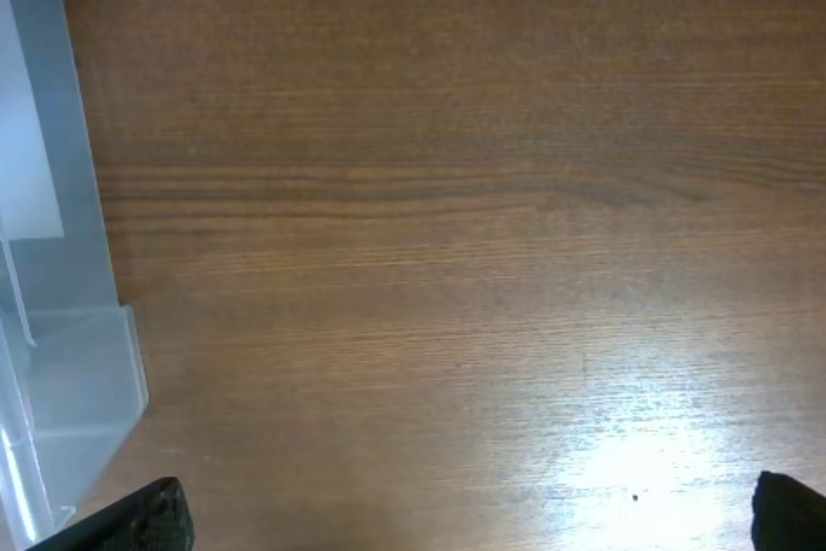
In the gripper's forward direction, the gap from the tips to the container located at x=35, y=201 measures 8 inches.
Seen from the wrist camera, the container is offset from the fingertips by 9 inches left.
